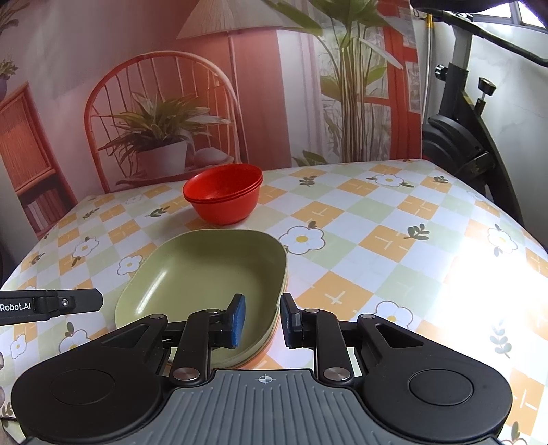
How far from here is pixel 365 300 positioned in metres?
0.229

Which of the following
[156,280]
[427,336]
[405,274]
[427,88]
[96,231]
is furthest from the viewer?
[427,88]

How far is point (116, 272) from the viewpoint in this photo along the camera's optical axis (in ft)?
1.036

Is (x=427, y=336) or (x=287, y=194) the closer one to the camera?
(x=427, y=336)

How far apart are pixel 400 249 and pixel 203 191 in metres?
0.302

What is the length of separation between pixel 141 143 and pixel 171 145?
0.084 meters

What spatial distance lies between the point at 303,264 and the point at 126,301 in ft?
0.618

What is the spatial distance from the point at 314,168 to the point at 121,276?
16.20 inches

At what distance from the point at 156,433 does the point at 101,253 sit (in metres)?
0.406

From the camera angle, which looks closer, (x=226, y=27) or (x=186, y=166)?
(x=226, y=27)

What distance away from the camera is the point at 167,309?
8.04 inches

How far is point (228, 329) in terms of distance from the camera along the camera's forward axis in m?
0.091

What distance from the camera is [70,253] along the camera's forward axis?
1.225 ft

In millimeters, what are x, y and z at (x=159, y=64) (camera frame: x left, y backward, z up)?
(242, -461, 409)

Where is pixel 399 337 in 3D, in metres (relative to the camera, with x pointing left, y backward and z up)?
(-0.046, -0.072, -0.033)

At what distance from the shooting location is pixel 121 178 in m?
0.645

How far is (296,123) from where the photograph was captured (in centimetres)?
60.6

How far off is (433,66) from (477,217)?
0.916 metres

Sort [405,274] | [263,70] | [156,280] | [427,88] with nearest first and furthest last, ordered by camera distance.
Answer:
[156,280] → [405,274] → [263,70] → [427,88]

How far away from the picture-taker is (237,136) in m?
0.621

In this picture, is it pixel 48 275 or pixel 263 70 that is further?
pixel 263 70

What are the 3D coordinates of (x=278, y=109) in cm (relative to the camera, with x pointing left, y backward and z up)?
(-4.0, -58.0, 32.4)

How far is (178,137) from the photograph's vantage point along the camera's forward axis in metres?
0.601
